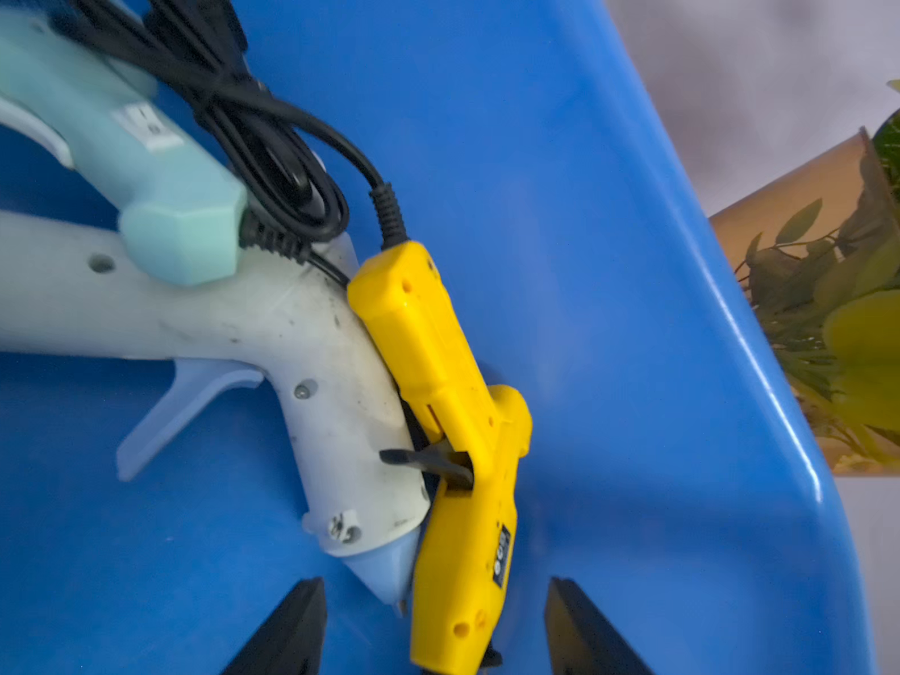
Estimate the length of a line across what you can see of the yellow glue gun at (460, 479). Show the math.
Real size ≈ 13.0 cm
Opposite edges: (419, 244), (489, 641)
Apparent size = √((489 − 419)² + (641 − 244)²) = 403 px
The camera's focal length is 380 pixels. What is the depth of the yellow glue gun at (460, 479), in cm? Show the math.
Depth = focal length × real size ÷ apparent size = 380 × 13.0 ÷ 403 = 12.3 cm
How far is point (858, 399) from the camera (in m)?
0.17
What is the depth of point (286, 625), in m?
0.07
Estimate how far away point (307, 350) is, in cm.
12.6
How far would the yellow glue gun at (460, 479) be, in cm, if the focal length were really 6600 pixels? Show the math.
Depth = focal length × real size ÷ apparent size = 6600 × 13.0 ÷ 403 = 212.9 cm
